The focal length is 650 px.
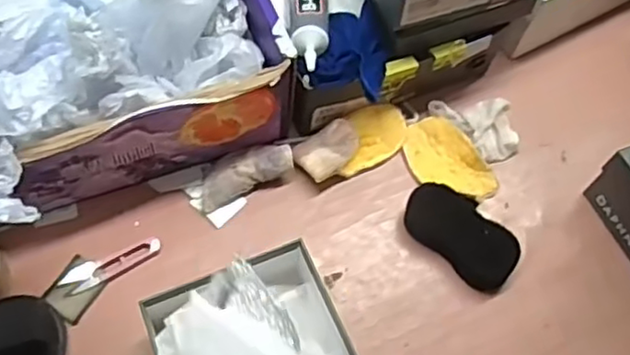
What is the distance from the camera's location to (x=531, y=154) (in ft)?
2.541

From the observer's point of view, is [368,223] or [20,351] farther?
[368,223]

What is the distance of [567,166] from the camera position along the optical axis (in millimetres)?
770

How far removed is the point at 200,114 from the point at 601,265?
0.456m

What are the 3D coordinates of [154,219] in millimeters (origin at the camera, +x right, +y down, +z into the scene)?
(-172, 45, 698)

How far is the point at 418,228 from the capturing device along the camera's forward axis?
2.307 ft

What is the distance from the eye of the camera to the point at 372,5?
0.709 metres

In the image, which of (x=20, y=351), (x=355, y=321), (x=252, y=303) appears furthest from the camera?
(x=355, y=321)

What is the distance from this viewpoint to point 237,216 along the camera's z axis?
705 millimetres

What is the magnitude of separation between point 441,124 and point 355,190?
0.127m

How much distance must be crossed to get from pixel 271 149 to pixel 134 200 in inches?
6.22

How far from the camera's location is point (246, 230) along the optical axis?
2.281 ft

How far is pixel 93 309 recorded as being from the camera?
650 mm

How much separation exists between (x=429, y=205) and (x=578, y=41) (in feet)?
1.027

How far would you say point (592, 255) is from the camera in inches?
28.09

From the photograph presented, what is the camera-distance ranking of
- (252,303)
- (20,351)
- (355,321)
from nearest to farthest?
(252,303), (20,351), (355,321)

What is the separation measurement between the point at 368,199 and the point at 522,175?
0.186 metres

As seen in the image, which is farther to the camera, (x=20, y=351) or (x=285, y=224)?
(x=285, y=224)

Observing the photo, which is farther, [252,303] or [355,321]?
[355,321]

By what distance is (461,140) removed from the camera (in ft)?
2.441

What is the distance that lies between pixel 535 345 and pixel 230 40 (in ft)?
1.421

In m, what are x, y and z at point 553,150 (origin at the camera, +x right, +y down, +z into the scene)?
(0.283, -0.032, 0.776)

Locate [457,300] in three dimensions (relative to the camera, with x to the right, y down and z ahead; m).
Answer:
(0.148, 0.128, 0.680)
